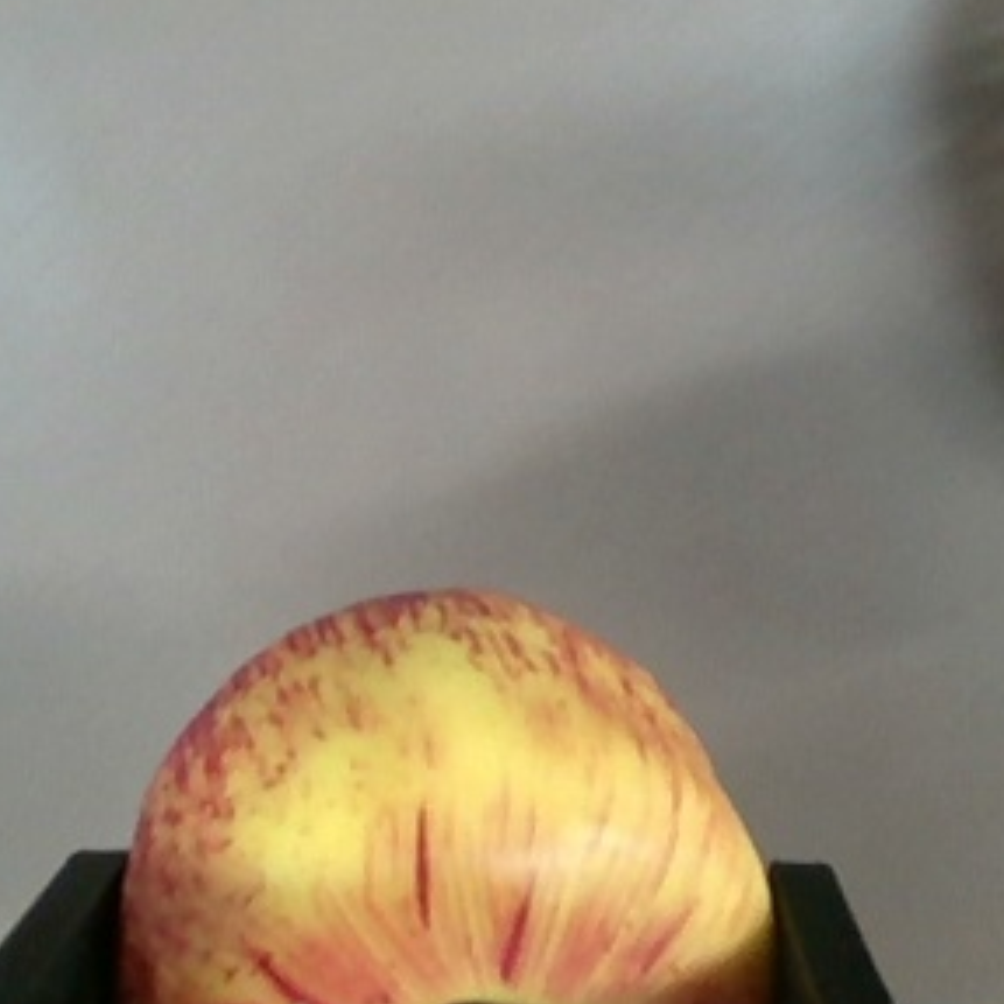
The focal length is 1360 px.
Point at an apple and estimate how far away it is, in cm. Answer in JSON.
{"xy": [449, 914], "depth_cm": 12.1}
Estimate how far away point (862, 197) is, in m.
0.33
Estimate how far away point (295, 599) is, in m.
0.32
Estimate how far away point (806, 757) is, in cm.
35.2
